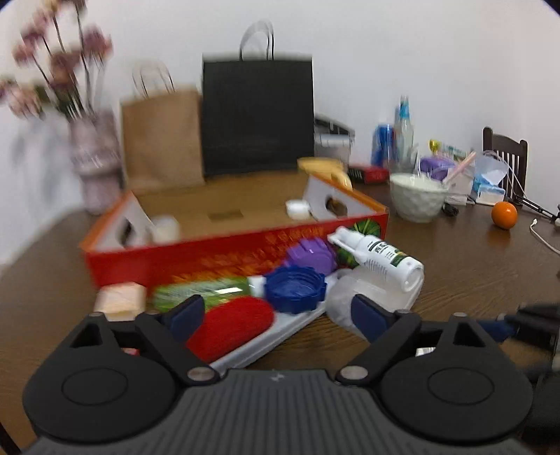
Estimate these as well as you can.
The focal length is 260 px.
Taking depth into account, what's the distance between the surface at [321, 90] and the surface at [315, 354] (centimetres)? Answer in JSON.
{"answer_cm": 67.8}

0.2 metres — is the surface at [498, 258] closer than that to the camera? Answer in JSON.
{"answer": false}

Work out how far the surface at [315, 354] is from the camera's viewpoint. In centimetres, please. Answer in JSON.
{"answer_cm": 19.3}

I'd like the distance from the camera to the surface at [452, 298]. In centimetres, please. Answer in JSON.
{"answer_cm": 24.1}

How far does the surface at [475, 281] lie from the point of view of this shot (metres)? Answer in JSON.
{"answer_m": 0.263}

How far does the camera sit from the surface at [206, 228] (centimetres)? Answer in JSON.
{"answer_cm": 41.4}

